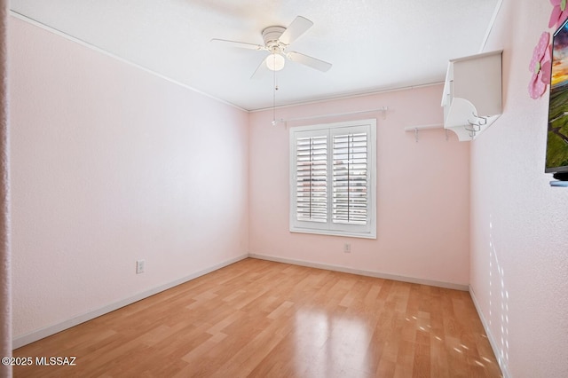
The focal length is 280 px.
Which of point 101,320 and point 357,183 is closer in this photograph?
point 101,320

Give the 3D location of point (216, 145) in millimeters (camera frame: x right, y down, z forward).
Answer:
(-1009, -640, 4172)

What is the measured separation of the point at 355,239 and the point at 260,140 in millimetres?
2232

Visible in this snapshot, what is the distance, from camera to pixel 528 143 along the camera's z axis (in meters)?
1.43

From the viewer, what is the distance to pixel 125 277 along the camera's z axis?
2.92 meters

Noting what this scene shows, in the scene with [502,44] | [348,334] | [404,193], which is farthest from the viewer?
[404,193]

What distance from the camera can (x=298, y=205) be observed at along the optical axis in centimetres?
444

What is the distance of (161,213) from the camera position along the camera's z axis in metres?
3.31

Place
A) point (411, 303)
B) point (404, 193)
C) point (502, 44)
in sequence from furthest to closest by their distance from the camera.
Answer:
1. point (404, 193)
2. point (411, 303)
3. point (502, 44)

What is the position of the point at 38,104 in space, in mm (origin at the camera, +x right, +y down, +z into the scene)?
(-1988, -687, 2273)

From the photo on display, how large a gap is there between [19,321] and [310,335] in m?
2.28

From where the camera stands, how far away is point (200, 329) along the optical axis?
2449 millimetres

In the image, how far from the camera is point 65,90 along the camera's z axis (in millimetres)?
2443

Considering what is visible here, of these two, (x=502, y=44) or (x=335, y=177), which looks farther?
(x=335, y=177)

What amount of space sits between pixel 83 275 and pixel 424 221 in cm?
376

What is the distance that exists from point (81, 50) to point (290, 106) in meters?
2.76

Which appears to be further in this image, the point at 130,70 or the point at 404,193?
the point at 404,193

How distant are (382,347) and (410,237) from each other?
180 cm

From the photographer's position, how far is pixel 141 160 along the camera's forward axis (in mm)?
3092

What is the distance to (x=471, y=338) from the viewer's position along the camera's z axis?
2.31m

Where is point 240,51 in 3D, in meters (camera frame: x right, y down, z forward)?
(-0.42, -1.32, 2.70)

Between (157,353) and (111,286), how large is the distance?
107cm

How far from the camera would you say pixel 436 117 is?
3488 millimetres
